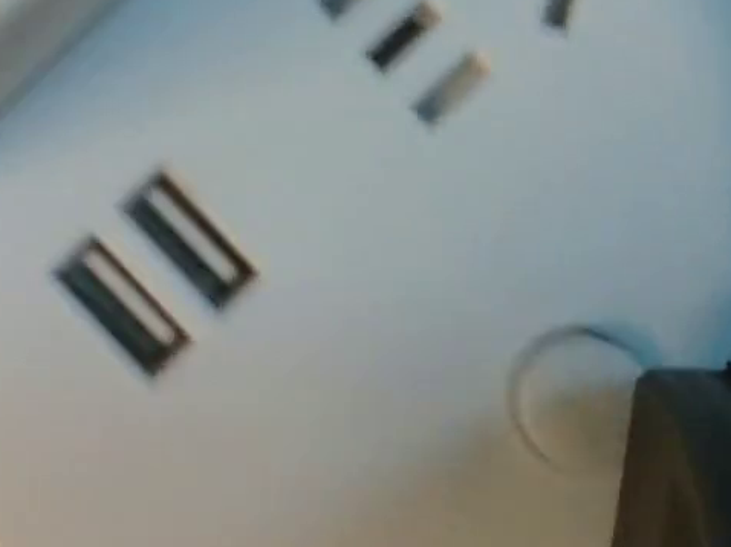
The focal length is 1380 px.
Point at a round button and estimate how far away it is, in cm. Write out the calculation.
Position in the image: (581, 370)
Endpoints: (556, 469), (587, 330)
Size in the image = sqrt((587 - 556)**2 + (469 - 330)**2) = 142 px
Real size ~ 1.2 cm
Distance from the camera = focal length * real size / size in the image = 1380 * 1.2 / 142 = 11.7 cm
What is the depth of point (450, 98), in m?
0.11
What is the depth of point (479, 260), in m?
0.11
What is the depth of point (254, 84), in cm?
11.3
